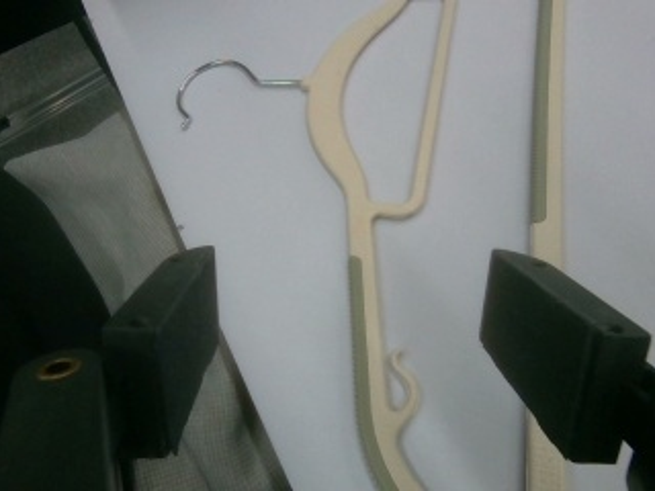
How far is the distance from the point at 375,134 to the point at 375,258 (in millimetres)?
70

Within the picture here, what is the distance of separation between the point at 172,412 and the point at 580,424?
0.216 ft

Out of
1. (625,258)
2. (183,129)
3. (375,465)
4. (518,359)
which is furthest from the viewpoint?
(183,129)

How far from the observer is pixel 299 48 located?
0.871 feet

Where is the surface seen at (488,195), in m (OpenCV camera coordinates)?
(0.073, -0.023, 0.206)

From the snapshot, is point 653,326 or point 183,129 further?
point 183,129

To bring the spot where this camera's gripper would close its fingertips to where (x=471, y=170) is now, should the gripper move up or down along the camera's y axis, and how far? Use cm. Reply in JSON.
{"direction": "up", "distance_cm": 4.2}

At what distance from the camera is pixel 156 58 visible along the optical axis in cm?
28.3

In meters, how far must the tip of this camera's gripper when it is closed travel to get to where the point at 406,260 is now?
0.091

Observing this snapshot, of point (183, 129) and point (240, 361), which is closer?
point (240, 361)

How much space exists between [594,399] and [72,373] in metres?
0.080

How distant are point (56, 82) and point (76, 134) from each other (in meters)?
0.228

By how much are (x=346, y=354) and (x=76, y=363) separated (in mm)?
131

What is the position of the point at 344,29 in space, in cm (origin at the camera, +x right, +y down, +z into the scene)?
(1.0, -12.9, 26.6)

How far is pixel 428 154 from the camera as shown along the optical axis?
0.718ft

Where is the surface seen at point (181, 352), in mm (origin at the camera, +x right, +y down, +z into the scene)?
(-25, 18, 75)

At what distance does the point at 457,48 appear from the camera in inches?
9.65

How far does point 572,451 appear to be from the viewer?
0.075 metres

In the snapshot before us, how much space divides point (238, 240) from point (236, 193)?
0.090ft

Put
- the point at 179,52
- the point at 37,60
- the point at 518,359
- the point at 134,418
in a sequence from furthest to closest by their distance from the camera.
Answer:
the point at 37,60
the point at 179,52
the point at 518,359
the point at 134,418

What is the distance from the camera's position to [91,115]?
120.8 cm

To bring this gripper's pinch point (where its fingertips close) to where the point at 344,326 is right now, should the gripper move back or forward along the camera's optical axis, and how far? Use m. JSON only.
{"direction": "forward", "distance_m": 0.078}

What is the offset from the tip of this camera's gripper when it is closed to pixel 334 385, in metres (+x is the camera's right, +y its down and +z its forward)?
(-0.002, 0.050, 0.068)

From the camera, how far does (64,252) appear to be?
0.278 m

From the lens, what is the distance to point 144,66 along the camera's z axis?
0.282 m

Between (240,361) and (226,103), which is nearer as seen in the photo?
(240,361)

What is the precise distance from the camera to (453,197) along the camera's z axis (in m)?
0.208
